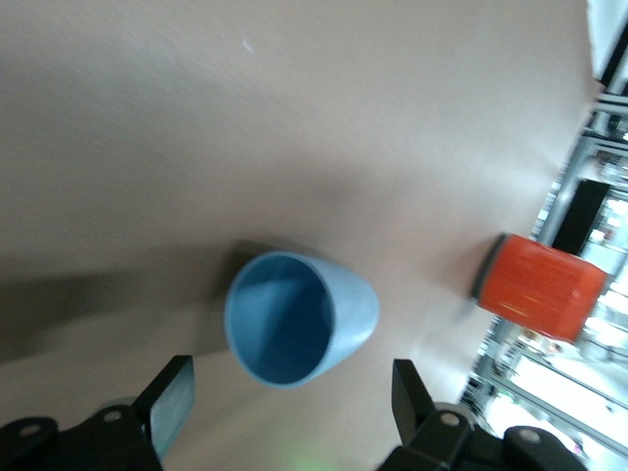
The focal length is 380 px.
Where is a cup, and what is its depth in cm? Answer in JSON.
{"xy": [294, 319], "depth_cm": 28.2}
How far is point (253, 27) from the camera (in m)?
0.181
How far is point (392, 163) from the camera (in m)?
0.331
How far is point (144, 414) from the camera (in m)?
0.116
